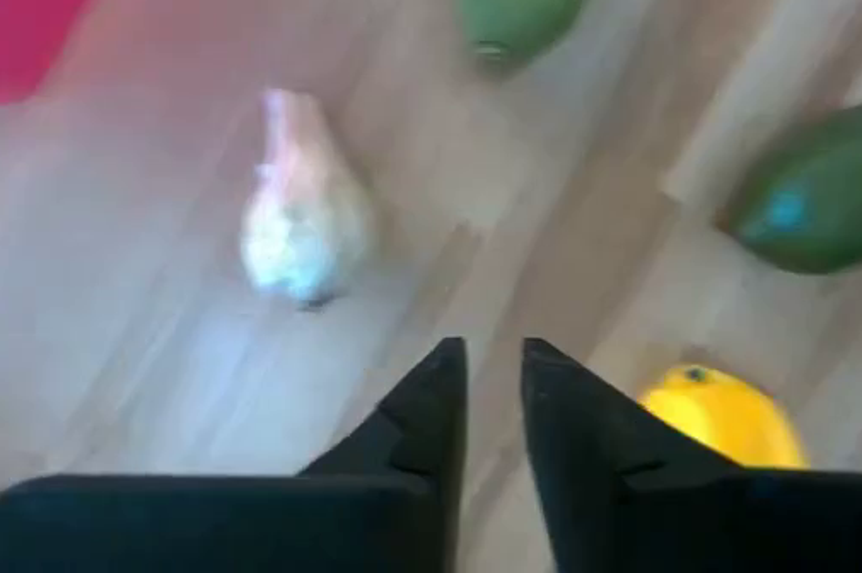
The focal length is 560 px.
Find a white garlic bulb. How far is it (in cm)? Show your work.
Location: (311, 222)
Edges: (256, 191), (373, 210)
Size in pixels = √((373 − 256)² + (210 − 191)²) = 119 px
Actual size ≈ 3.5 cm
Depth = focal length × actual size ÷ size in pixels = 560 × 3.5 ÷ 119 = 16.5 cm
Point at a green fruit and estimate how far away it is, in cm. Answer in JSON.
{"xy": [857, 181], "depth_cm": 16.0}
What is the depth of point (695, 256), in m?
0.206
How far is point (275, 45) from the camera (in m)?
0.177
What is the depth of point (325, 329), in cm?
19.2
